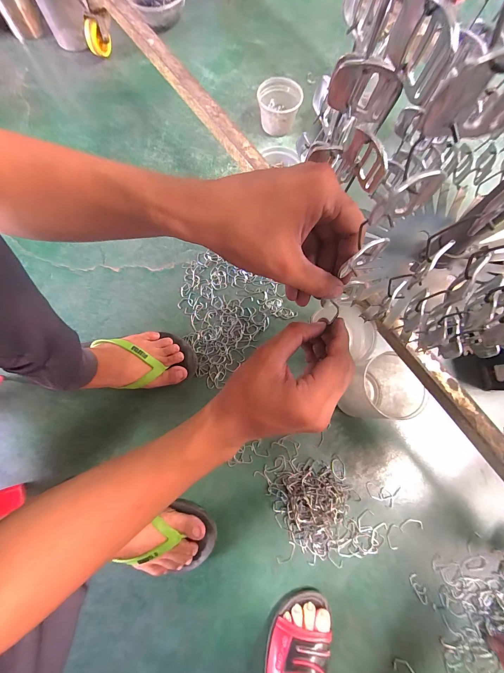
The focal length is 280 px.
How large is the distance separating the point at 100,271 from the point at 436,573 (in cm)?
85.7

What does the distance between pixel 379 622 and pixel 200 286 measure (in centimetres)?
68.2

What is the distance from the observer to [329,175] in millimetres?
176

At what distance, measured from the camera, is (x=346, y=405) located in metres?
0.523

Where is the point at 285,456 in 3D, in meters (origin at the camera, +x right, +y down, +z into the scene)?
(0.063, 0.224, 0.518)

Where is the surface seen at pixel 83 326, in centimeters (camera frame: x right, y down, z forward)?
(-34.5, -2.0, 56.6)

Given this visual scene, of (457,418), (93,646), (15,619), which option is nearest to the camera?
(15,619)

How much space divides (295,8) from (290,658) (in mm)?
1511

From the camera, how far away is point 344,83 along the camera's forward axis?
162 millimetres

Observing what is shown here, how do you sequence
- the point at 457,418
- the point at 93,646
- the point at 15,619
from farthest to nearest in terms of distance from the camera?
1. the point at 93,646
2. the point at 457,418
3. the point at 15,619

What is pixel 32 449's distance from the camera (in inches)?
20.08

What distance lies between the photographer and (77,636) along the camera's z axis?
0.450 meters

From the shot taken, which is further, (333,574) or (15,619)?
(333,574)

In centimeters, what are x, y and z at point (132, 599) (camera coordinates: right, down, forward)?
(-20.0, 43.9, 46.2)

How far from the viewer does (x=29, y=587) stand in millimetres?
207

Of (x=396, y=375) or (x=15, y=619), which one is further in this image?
(x=396, y=375)

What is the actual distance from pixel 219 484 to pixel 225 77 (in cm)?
96.8

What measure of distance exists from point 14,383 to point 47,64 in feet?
2.873

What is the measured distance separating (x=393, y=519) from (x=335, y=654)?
0.755 ft

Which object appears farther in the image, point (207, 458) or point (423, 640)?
point (423, 640)

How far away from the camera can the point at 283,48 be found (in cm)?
76.3

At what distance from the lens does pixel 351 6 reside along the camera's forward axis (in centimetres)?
16.9

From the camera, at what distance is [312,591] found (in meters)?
0.463
